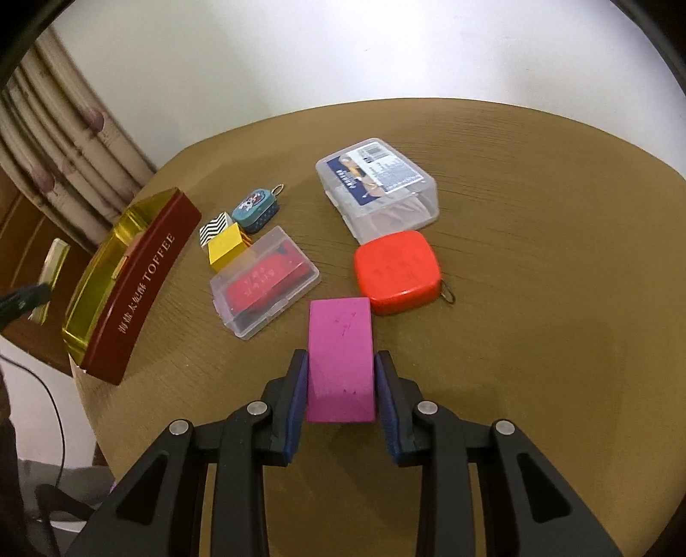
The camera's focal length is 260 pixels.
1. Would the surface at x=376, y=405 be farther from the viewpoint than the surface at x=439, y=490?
yes
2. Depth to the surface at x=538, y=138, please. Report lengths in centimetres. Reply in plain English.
19.1 centimeters or so.
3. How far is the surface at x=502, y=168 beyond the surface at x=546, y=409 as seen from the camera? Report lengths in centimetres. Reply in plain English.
by 8.7 centimeters
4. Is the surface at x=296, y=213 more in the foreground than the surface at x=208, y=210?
yes
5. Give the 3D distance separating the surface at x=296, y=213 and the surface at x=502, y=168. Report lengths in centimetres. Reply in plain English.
Around 18.9 centimeters.
